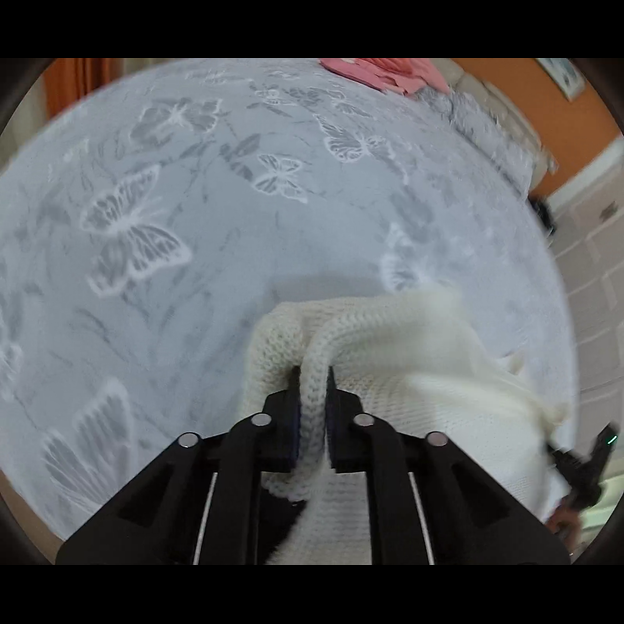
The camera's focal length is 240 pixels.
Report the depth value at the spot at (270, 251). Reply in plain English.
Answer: 0.165 meters from the camera.
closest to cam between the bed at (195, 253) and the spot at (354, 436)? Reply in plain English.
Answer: The closer one is the spot at (354, 436).
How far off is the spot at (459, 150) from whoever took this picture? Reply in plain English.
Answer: Looks like 0.573 meters.
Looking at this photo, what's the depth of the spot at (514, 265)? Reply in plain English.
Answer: Depth: 0.366 meters.
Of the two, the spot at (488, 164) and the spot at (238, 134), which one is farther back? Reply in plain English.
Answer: The more distant is the spot at (488, 164).
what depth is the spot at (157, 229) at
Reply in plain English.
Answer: About 0.139 meters.
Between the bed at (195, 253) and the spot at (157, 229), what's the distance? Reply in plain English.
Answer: Straight line: 0.038 meters.
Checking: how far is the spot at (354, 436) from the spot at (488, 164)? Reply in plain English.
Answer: It comes to 1.319 meters.
